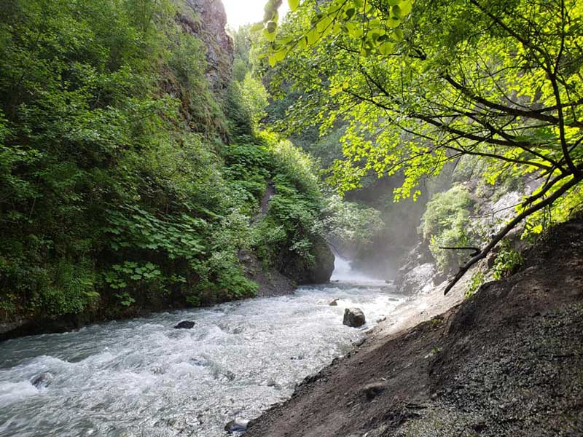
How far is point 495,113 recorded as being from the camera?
2334mm

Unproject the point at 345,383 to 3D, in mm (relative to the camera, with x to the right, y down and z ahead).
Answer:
(632, 1946, 3346)

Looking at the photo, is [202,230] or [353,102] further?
[202,230]

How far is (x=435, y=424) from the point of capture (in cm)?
152

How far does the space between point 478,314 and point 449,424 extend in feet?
4.25

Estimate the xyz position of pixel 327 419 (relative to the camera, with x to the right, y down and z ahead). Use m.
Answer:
(0.32, 1.79, 2.53)

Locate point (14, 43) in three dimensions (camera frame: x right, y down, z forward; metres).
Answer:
(-5.57, -3.52, 5.70)

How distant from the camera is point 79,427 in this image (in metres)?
2.96

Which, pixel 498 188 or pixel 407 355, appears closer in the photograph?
pixel 407 355

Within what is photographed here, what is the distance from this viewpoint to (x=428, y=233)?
50.0 feet

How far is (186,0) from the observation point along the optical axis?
59.2ft

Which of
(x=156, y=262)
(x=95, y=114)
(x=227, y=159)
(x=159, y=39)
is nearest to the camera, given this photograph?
(x=95, y=114)

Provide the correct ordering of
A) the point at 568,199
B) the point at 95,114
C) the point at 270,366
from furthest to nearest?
the point at 95,114 > the point at 270,366 > the point at 568,199

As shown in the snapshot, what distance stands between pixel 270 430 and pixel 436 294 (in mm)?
5169

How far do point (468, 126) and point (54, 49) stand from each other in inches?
336

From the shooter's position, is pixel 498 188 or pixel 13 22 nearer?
pixel 13 22

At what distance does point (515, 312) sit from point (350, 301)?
8.39m

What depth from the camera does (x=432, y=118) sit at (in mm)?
2750

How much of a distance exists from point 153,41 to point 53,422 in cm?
1094

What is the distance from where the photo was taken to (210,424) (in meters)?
3.07

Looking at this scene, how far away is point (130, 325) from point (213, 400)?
142 inches

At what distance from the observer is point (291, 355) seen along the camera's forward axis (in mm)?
4941

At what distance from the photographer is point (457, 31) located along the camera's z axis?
6.63ft
